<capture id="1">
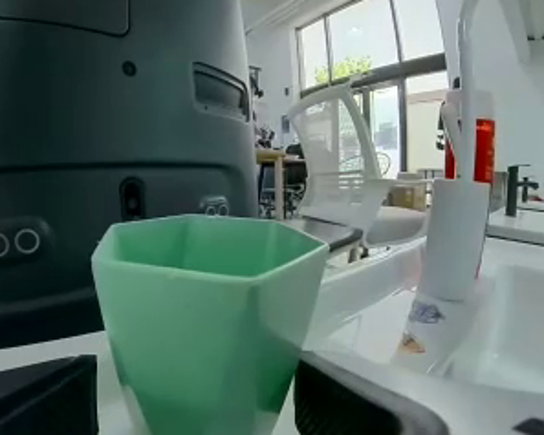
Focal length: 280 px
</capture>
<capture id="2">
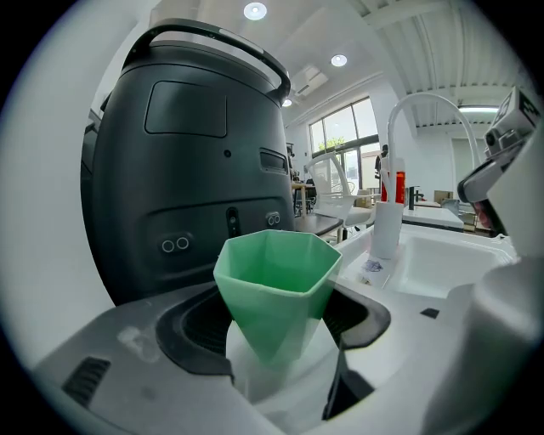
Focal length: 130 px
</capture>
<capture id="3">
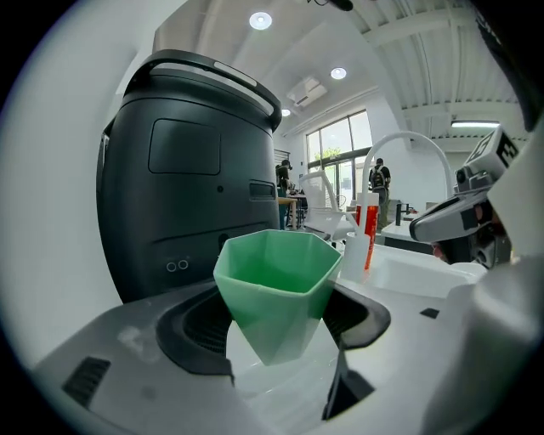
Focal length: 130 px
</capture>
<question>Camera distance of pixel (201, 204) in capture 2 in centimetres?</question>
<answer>21.0</answer>
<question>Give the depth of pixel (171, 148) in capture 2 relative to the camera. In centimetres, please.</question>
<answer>16.7</answer>
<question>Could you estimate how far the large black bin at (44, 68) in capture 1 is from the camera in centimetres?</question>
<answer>16.2</answer>
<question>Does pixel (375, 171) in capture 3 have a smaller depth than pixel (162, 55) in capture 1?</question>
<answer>no</answer>
